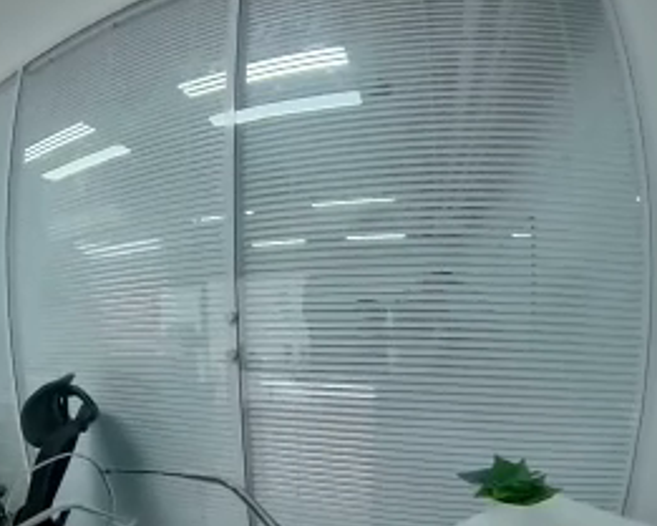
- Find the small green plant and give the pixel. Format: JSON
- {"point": [512, 481]}
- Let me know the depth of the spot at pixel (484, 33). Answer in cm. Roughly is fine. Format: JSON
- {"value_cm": 97}
